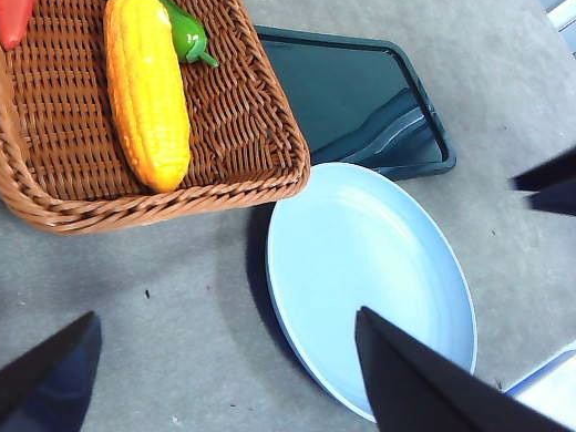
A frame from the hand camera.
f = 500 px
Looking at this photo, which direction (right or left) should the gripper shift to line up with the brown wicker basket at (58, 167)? Left
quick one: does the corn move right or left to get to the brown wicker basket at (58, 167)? Left
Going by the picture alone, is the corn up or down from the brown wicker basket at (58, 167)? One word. Up
